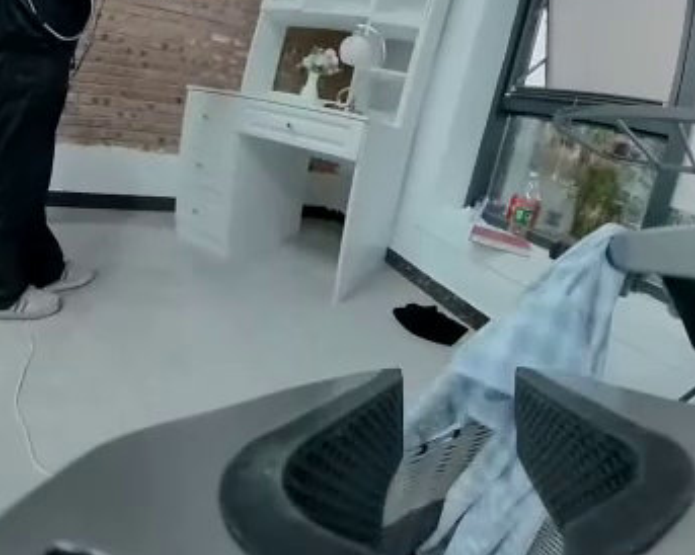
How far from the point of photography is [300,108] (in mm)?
1087

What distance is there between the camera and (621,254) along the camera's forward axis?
0.135 m

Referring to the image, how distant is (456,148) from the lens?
52.18 inches

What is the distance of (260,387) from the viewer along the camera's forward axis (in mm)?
889

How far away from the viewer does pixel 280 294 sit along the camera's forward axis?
1319mm

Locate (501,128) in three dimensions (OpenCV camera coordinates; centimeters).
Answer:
(77.1, -78.0, 132.9)

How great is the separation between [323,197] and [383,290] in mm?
1060

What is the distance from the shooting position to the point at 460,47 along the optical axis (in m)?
1.129

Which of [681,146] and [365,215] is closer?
[681,146]

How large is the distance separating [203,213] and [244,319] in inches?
25.50

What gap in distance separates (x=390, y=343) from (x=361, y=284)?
0.427m

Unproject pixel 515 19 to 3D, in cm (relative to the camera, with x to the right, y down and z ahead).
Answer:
(76.3, -131.8, 104.5)

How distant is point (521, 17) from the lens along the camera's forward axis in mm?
1023

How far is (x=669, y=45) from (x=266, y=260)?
2.089 m

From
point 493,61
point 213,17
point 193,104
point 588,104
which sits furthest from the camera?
point 213,17

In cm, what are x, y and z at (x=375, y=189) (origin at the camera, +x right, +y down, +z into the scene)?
(10.9, -37.0, 127.4)

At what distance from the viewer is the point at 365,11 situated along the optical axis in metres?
1.150

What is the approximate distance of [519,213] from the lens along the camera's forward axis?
1.144 metres

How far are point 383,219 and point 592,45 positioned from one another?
4.457ft

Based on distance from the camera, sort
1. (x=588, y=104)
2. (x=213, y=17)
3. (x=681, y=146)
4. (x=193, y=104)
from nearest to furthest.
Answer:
(x=681, y=146)
(x=588, y=104)
(x=193, y=104)
(x=213, y=17)

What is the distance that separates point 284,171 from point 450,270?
1.009m

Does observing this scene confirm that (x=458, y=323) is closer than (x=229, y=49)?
Yes

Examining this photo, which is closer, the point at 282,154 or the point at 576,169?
the point at 576,169
